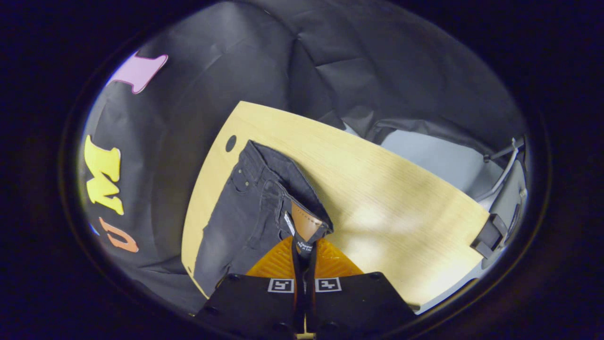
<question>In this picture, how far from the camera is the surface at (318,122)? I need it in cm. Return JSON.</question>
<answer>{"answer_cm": 25.8}</answer>
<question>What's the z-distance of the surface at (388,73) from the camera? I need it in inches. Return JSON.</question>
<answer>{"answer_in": 19.1}</answer>
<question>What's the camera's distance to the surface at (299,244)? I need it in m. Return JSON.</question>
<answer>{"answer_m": 0.116}</answer>
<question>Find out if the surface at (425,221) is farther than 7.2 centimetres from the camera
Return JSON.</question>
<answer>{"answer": true}</answer>
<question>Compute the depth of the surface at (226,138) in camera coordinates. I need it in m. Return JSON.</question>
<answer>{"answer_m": 0.432}</answer>
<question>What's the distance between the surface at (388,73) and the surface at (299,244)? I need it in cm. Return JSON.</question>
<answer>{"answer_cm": 83.0}</answer>
